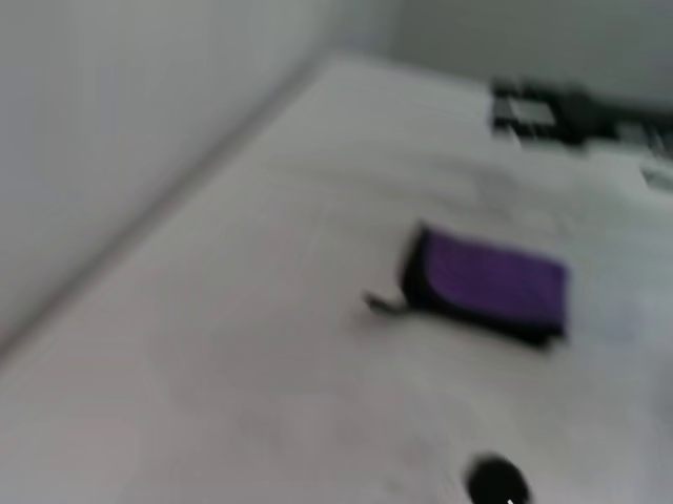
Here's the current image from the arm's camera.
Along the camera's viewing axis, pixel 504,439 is 0.426 meters out.
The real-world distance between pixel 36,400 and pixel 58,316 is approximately 0.074 meters.
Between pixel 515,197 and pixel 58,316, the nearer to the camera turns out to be pixel 58,316.
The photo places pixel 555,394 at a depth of 0.460 meters.
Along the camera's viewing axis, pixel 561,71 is 1.105 meters out.
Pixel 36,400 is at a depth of 0.410 meters.
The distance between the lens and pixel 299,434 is 0.413 meters.
